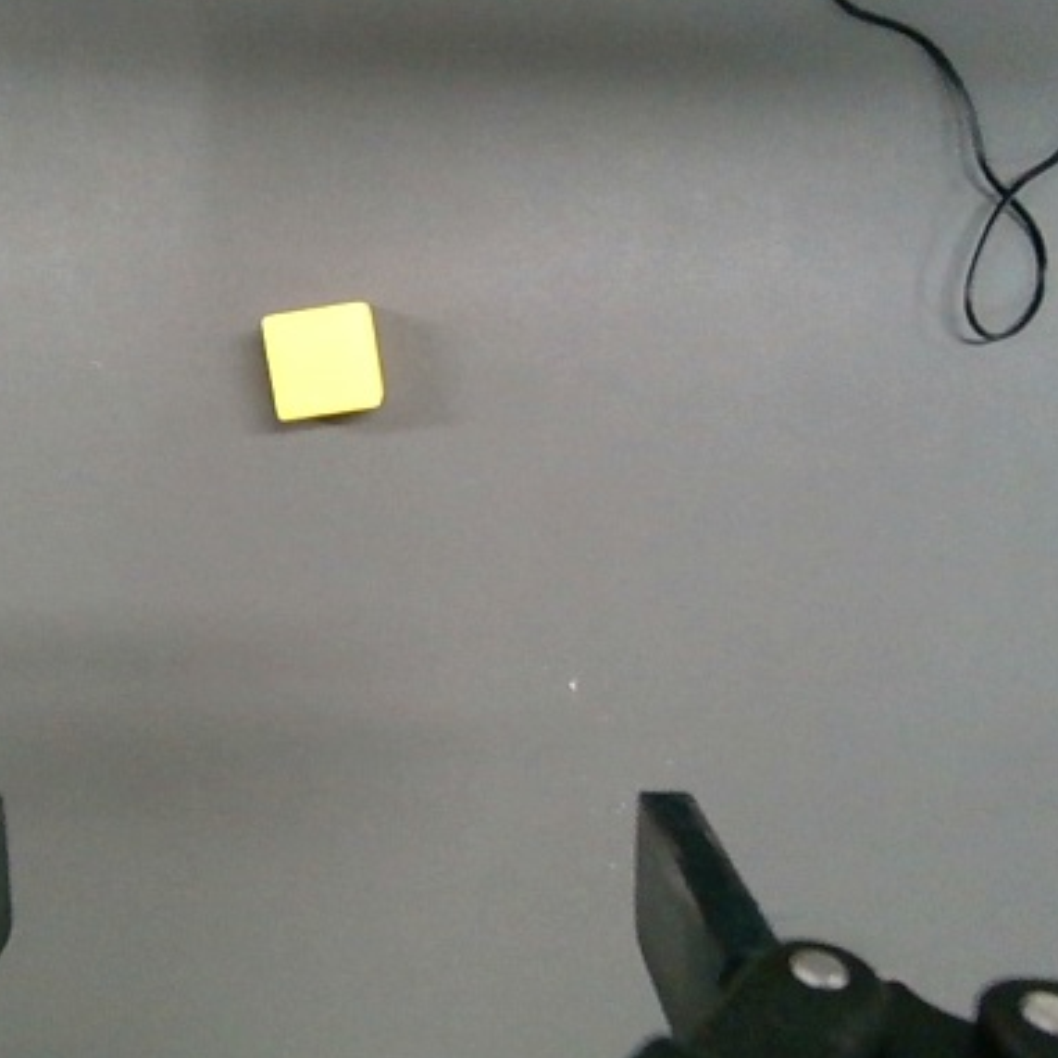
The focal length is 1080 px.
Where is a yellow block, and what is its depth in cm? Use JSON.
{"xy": [323, 362], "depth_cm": 51.0}
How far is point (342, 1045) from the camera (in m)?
0.59
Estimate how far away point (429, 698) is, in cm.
57.0
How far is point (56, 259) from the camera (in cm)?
55.3
